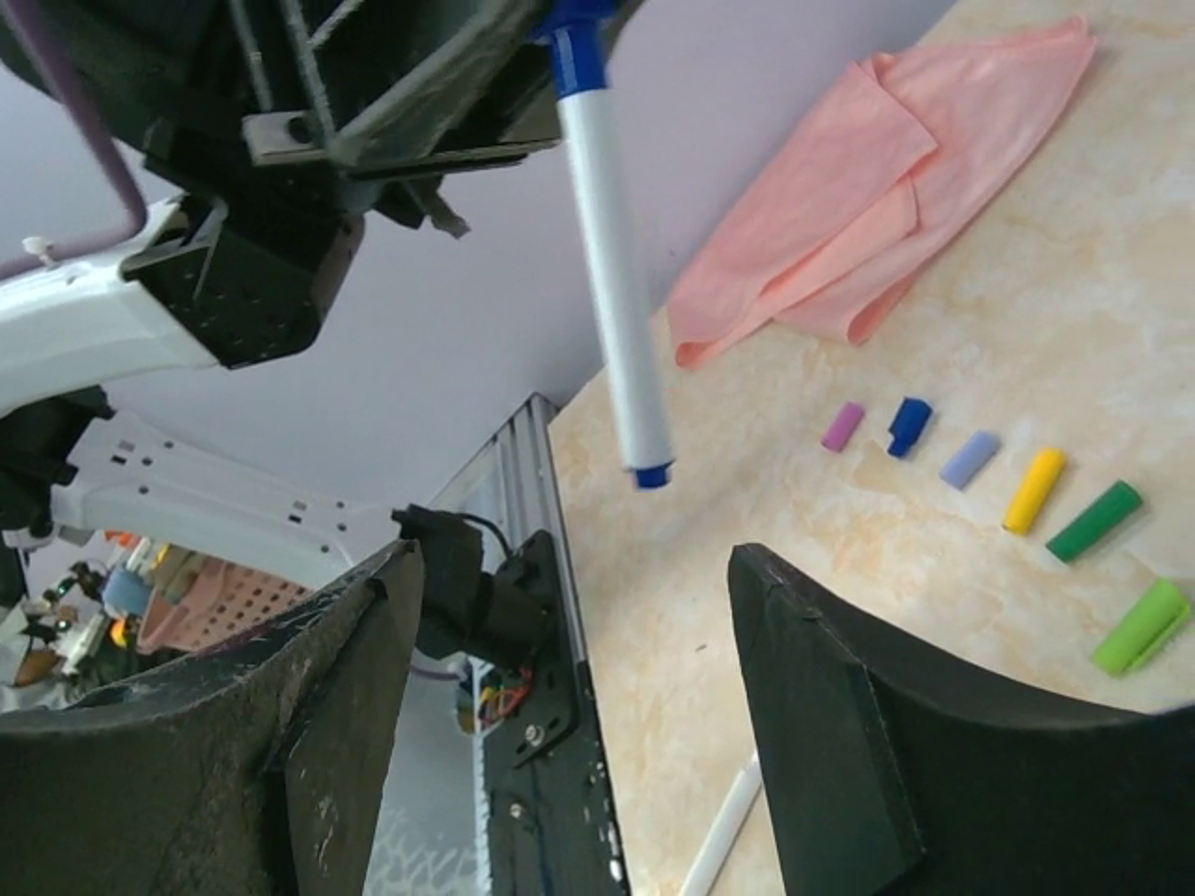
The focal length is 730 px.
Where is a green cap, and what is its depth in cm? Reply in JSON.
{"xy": [1160, 615], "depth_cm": 27.5}
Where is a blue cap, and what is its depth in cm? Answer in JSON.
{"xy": [654, 476], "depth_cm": 13.7}
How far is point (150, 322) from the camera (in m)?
0.293
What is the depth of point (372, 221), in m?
0.677
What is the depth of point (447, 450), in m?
0.851
